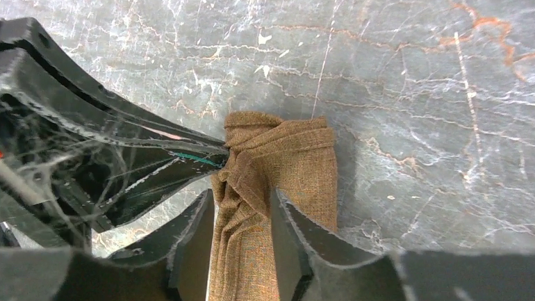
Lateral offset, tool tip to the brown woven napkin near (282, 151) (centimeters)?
Just about 2.4 cm right.

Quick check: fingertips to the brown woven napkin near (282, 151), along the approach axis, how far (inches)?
Around 1.5 in to go.

